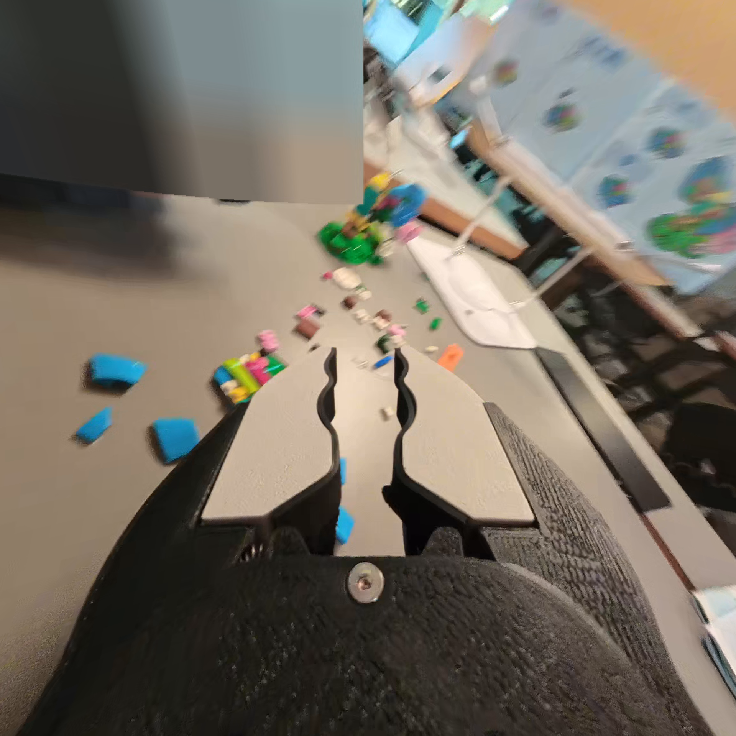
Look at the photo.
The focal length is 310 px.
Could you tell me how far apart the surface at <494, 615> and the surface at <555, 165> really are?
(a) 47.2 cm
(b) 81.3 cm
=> a
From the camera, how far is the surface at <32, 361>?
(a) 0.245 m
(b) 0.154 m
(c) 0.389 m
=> b
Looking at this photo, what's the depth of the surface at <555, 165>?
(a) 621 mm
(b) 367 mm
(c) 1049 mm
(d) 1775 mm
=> b
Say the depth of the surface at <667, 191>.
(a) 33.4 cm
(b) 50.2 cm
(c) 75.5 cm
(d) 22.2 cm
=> a
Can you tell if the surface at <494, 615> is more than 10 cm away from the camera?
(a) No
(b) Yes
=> a
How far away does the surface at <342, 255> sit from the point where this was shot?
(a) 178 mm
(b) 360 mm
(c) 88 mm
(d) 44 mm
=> b
